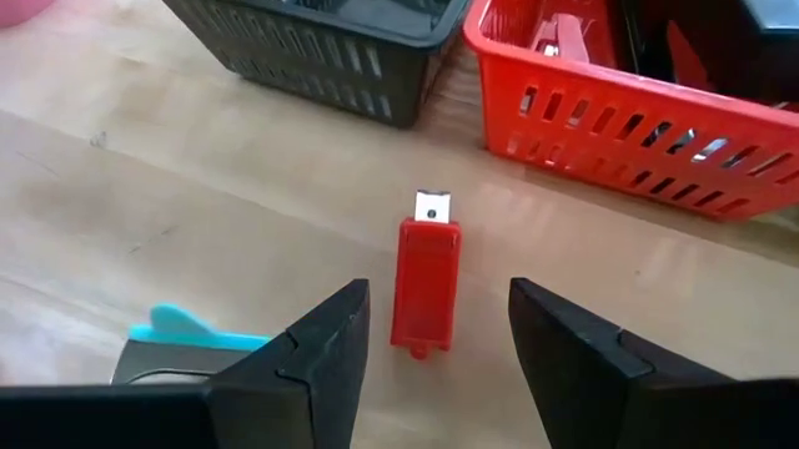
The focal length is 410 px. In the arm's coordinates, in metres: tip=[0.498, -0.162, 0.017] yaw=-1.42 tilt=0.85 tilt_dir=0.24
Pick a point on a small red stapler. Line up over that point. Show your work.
Small red stapler: at (425, 281)
Where the gripper would land: (445, 293)
Gap right in the image ≈ -0.006 m
Gap up in the image ≈ 0.003 m
Image right, in the arm's axes = (cos(yaw), sin(yaw)) = (cos(-1.42), sin(-1.42)) = (0.150, -0.989)
Image up, in the arm's axes = (-sin(yaw), cos(yaw)) = (0.989, 0.150)
Move = gap right * image right + gap up * image up = -0.006 * (0.150, -0.989) + 0.003 * (0.989, 0.150) = (0.002, 0.006) m
Target = tip + move = (0.498, -0.162) + (0.002, 0.006) = (0.500, -0.156) m
Length of the move = sqrt(0.002^2 + 0.006^2) = 0.006 m
Lined up before the move (within 0.02 m)? 0.006 < 0.02, so yes
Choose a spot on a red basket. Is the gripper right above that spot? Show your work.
Red basket: at (649, 125)
Where the gripper would land: (445, 293)
Gap right in the image ≈ 0.054 m
Gap up in the image ≈ 0.038 m
Image right, in the arm's axes = (cos(yaw), sin(yaw)) = (cos(-1.42), sin(-1.42)) = (0.150, -0.989)
Image up, in the arm's axes = (-sin(yaw), cos(yaw)) = (0.989, 0.150)
Move = gap right * image right + gap up * image up = 0.054 * (0.150, -0.989) + 0.038 * (0.989, 0.150) = (0.046, -0.048) m
Target = tip + move = (0.498, -0.162) + (0.046, -0.048) = (0.544, -0.210) m
Length of the move = sqrt(0.046^2 + (-0.048)^2) = 0.066 m
Lined up (within 0.02 m)? 0.066 >= 0.02, so no
